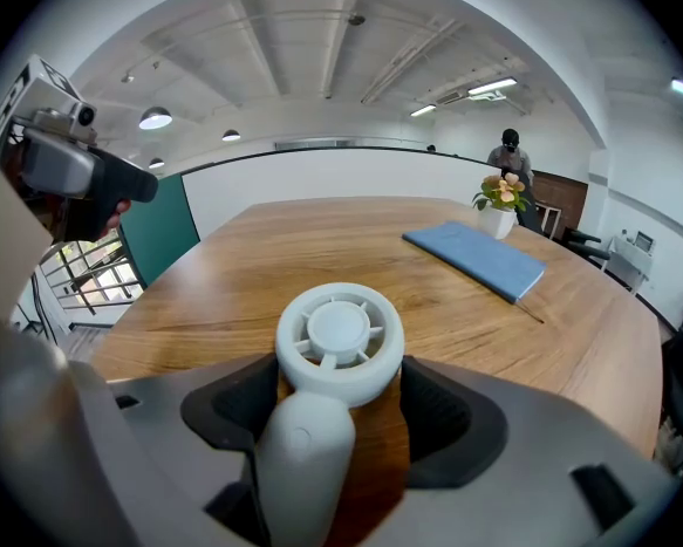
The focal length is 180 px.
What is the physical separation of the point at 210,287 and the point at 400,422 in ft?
0.785

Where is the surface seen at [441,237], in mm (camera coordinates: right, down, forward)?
(179, -65, 291)

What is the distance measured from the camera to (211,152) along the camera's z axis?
4.271 metres

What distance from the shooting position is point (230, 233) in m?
0.379

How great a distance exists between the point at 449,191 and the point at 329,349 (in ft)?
3.623

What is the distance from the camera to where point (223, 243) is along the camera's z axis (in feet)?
1.082

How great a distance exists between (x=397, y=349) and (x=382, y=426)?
0.052 meters

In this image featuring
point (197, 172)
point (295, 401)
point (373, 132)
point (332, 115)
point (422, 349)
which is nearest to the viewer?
point (295, 401)

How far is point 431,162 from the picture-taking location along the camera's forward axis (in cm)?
75.7

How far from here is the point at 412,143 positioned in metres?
4.968

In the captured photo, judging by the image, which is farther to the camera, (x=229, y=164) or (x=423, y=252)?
(x=229, y=164)

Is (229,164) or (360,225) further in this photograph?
(229,164)

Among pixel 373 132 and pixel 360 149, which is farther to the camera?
pixel 373 132

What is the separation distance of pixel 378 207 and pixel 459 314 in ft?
1.579

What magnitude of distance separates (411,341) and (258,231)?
38.1 centimetres

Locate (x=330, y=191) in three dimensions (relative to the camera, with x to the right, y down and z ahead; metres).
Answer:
(-0.049, -0.381, 0.777)

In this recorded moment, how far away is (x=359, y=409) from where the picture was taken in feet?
0.294

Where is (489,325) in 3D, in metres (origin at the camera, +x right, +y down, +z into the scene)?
(0.139, 0.049, 0.135)

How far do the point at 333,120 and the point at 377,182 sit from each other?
5591 millimetres

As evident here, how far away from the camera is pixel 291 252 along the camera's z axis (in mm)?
274

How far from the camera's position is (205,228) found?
75.3cm

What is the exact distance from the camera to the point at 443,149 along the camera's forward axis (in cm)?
477.1

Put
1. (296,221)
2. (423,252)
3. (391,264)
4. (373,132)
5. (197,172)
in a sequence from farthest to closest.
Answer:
1. (373,132)
2. (197,172)
3. (296,221)
4. (423,252)
5. (391,264)
